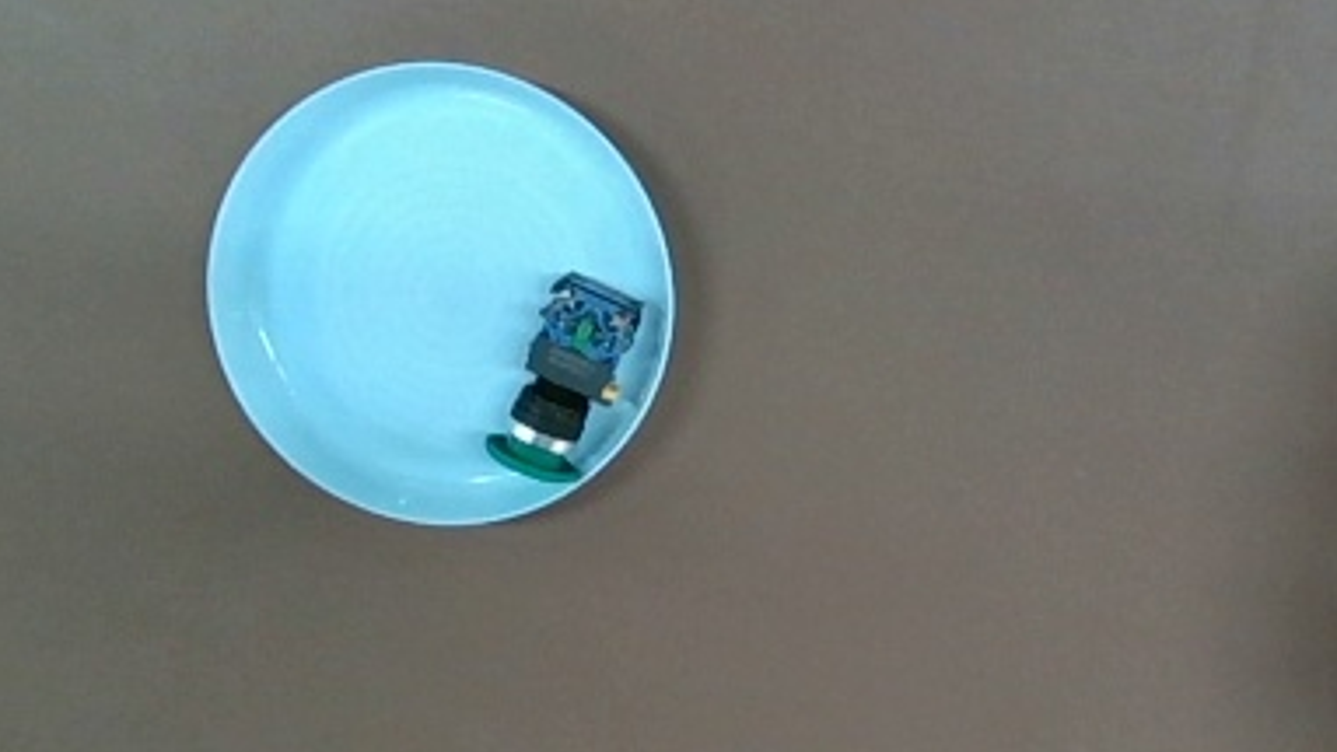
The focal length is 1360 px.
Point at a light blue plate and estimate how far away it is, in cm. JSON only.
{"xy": [411, 208], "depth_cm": 54.0}
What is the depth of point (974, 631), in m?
0.566
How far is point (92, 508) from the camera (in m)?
0.564
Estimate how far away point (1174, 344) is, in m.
0.546
